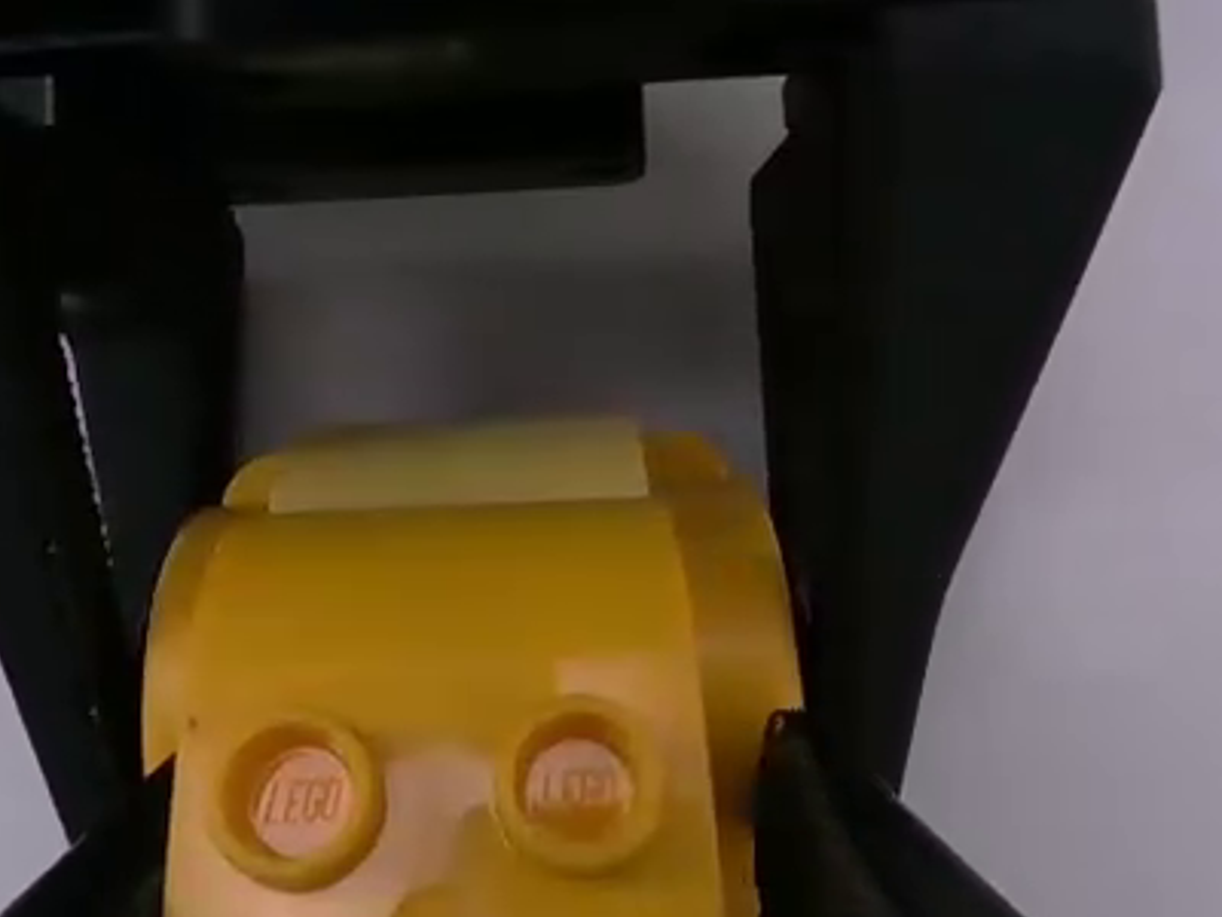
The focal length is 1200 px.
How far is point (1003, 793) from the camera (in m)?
0.120
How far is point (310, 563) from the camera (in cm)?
8.4
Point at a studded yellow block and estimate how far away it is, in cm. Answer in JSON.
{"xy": [471, 670], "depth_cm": 7.6}
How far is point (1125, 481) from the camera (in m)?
0.135
